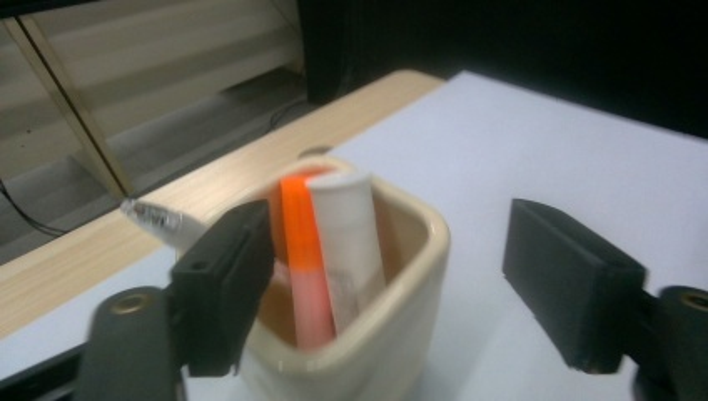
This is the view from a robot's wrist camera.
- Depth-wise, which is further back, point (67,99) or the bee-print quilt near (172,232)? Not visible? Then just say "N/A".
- N/A
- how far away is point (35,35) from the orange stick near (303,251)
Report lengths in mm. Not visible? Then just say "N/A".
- 1293 mm
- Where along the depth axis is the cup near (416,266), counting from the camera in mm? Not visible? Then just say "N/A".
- 117 mm
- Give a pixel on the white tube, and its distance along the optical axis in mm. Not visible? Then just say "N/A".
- (346,243), 138 mm
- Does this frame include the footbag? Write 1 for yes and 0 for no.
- 0
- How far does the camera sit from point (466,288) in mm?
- 238 mm
